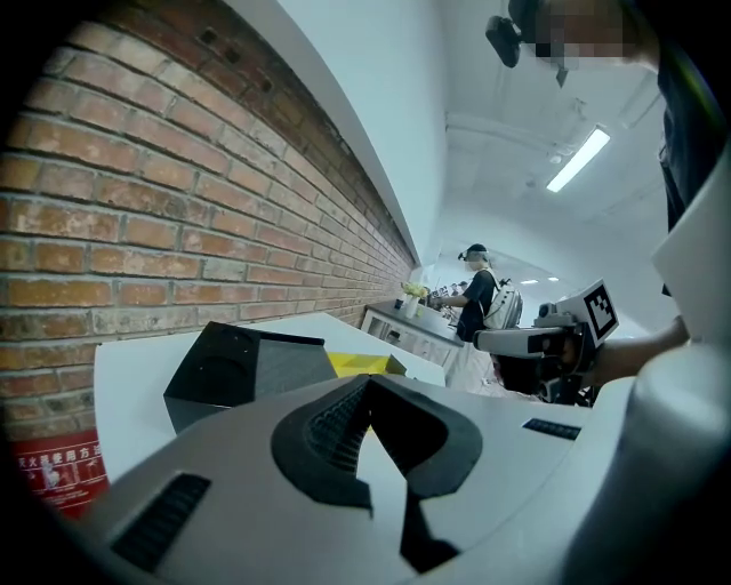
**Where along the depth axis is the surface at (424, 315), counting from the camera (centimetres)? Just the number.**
179.5

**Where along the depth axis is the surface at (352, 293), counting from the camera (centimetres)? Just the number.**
107.4

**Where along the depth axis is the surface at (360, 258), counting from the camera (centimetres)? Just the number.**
101.6

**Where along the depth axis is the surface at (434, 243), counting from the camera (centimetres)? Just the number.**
292.8

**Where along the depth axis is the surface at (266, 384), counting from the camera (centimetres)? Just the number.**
21.2

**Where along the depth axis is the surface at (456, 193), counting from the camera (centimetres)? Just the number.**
267.8

